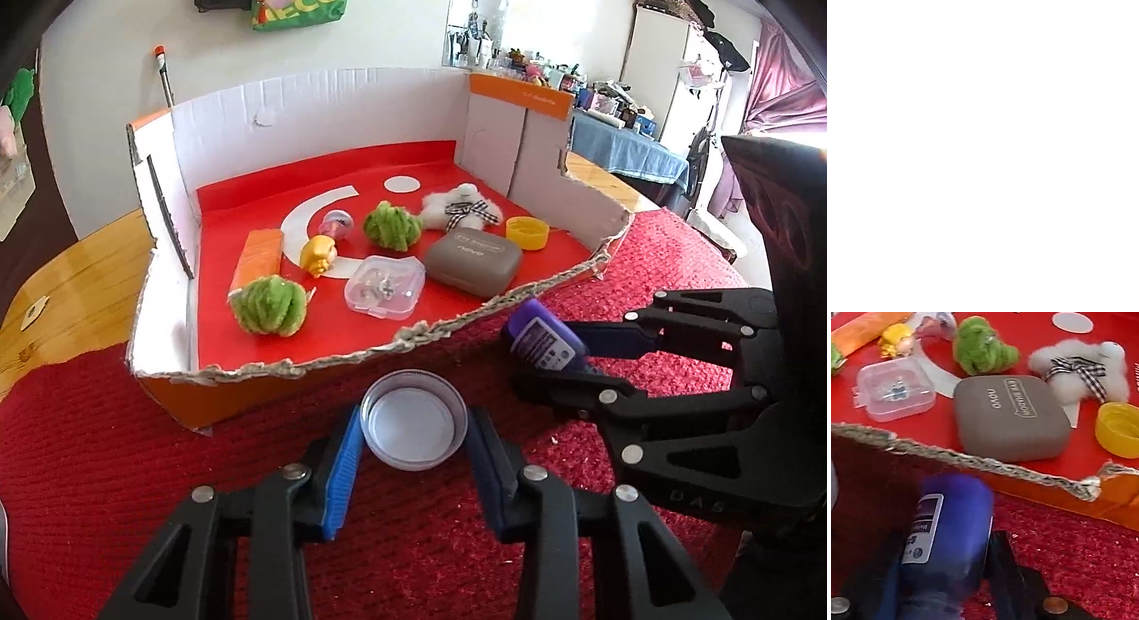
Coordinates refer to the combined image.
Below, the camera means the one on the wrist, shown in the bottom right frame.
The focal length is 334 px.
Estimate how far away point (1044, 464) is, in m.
0.136
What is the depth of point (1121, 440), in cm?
13.0
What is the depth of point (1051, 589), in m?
0.110
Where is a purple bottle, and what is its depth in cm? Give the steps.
Location: (948, 534)
Opposite edges: (903, 550), (983, 570)
Span in pixels = sqrt((983 - 903)**2 + (570 - 550)**2) = 82 px
True span ~ 2.5 cm
Depth = focal length * true span / span in pixels = 334 * 2.5 / 82 = 10.2 cm
